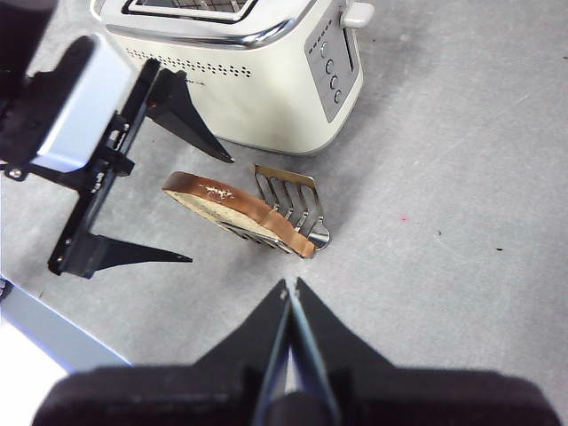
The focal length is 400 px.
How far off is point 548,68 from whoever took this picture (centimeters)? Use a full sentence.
The distance between the lens and point 548,68 is 43.9 cm.
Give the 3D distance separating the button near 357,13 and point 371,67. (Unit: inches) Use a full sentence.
From the button near 357,13 to point 371,67 it is 6.0 in.
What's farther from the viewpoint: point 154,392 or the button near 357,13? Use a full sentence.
Between point 154,392 and the button near 357,13, the greater distance from the camera belongs to the button near 357,13.
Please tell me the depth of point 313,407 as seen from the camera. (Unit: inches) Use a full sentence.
In this image, the depth of point 313,407 is roughly 2.7 in.
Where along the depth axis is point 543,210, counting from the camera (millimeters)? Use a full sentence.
Point 543,210 is at a depth of 371 mm.
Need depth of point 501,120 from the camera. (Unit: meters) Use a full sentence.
Point 501,120 has a depth from the camera of 0.427 m.
